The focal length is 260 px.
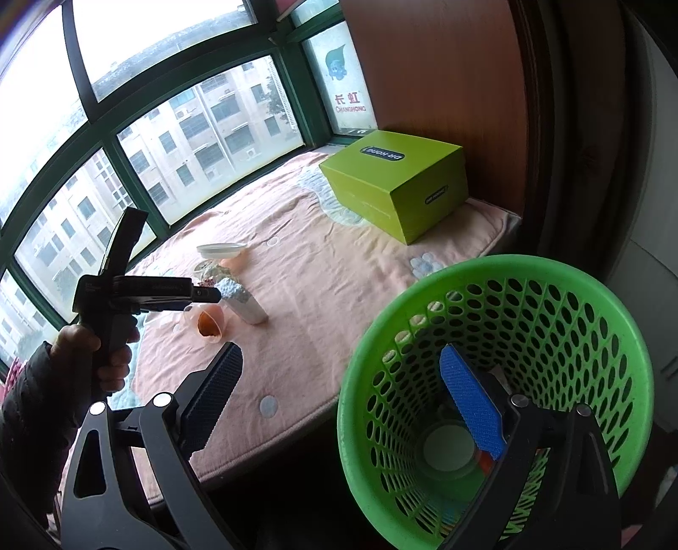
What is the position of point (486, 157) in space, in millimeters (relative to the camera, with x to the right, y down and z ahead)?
(206, -165, 304)

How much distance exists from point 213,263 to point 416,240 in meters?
0.342

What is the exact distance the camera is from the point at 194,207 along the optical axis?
75.1cm

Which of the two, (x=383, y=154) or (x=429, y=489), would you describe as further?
(x=383, y=154)

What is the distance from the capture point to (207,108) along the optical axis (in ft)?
2.024

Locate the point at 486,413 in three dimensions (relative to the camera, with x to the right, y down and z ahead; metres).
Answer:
(0.049, 0.047, 0.068)

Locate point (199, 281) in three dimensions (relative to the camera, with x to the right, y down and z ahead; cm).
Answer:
(-22.2, 1.2, 36.9)

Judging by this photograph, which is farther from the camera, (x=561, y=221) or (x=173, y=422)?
(x=561, y=221)

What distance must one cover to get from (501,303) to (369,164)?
0.254 m

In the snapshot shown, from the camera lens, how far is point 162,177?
25.15 inches

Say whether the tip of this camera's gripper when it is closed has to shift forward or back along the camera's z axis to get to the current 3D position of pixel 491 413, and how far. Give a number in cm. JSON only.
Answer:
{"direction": "back", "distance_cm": 6.4}

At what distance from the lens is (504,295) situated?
23.8 cm

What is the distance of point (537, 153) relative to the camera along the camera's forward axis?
0.242 meters

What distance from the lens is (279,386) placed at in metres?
0.249

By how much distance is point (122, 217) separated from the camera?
190mm

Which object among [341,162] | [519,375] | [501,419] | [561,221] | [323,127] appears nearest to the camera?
[501,419]

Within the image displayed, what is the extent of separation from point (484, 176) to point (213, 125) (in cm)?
77.2

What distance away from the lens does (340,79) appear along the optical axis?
2.861ft

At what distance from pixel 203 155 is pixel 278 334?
0.699 m

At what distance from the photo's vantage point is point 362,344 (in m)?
0.208

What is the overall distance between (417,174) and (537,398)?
1.146ft

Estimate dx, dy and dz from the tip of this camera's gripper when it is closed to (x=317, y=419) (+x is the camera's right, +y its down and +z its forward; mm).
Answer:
(-23, 100, 86)

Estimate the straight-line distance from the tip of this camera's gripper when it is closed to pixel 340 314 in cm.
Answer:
16.3

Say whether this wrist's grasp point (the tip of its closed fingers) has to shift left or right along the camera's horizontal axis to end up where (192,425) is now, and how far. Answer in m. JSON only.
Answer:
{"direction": "left", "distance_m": 0.051}

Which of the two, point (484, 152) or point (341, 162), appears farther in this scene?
point (341, 162)

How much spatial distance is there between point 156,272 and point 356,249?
21.07 inches

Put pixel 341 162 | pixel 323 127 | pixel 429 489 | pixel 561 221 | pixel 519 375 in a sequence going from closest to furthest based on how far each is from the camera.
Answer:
pixel 429 489 → pixel 519 375 → pixel 341 162 → pixel 561 221 → pixel 323 127
